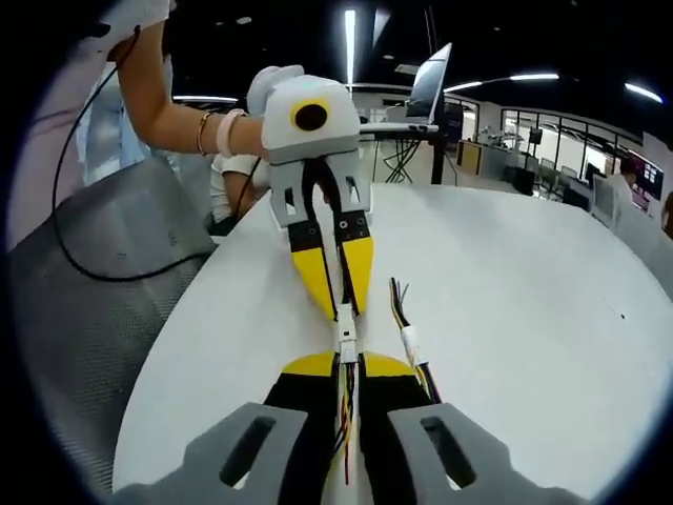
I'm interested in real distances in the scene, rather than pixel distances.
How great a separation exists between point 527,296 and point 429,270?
12.7cm

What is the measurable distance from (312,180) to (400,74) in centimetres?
574.8

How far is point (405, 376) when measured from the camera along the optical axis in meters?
0.083

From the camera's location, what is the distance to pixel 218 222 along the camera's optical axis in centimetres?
74.3

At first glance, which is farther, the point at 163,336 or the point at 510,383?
the point at 163,336

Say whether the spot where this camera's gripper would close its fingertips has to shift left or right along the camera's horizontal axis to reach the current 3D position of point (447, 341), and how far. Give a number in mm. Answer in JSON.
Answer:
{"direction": "right", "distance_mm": 72}

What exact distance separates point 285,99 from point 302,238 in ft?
0.332

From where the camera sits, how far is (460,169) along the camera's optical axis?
157.47 inches

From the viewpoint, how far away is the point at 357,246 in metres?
0.149

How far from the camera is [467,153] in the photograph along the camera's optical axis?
12.117 ft

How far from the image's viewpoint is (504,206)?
41.8 cm

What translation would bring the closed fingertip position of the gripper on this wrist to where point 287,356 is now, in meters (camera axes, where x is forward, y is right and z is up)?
(0.026, -0.055, -0.021)

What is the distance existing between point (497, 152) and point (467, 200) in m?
4.478

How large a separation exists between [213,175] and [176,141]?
20.65 inches

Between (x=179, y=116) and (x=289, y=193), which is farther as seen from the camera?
(x=179, y=116)

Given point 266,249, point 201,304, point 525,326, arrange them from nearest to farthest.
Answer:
point 525,326 → point 201,304 → point 266,249

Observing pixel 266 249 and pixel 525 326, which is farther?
pixel 266 249

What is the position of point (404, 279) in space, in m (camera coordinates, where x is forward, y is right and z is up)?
(0.225, 0.063, -0.024)

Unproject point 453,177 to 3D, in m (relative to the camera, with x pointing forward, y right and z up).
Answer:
(3.454, 1.962, 1.413)

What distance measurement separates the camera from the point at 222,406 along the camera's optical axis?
0.112 m

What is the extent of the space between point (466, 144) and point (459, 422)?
16.284 feet

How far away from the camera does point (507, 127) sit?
12.442 feet

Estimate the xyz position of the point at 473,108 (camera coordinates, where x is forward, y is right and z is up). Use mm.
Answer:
(4077, 3366, 3830)

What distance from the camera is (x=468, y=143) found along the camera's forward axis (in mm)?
3587

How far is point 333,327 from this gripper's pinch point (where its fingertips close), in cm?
5.4

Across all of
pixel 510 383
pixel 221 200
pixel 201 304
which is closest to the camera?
pixel 510 383

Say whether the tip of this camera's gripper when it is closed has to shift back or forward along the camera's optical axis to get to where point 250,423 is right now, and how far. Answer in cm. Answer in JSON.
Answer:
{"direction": "back", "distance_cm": 8.0}
